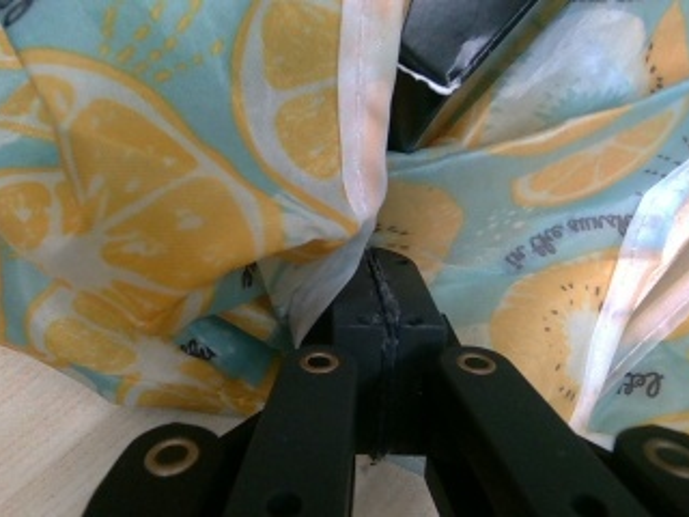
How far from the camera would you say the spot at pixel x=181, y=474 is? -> 5.4 centimeters
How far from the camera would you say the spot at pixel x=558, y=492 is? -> 4.9 centimeters
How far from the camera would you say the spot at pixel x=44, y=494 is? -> 10.3 centimeters
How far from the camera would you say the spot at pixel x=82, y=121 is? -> 7.6 centimeters
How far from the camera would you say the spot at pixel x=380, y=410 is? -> 8.3 centimeters
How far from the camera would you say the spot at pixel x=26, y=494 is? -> 10.3 centimeters
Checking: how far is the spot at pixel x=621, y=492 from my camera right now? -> 4.9 centimeters
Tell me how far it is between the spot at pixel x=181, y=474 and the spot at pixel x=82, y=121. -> 5.9 centimeters
